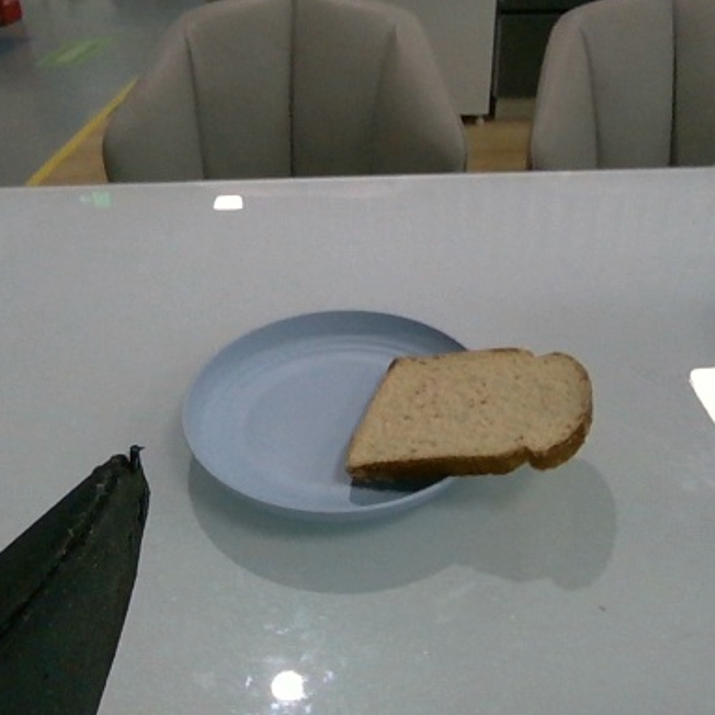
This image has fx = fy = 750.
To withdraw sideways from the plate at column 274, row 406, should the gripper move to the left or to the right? right
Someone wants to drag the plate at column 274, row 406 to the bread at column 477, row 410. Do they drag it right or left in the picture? right
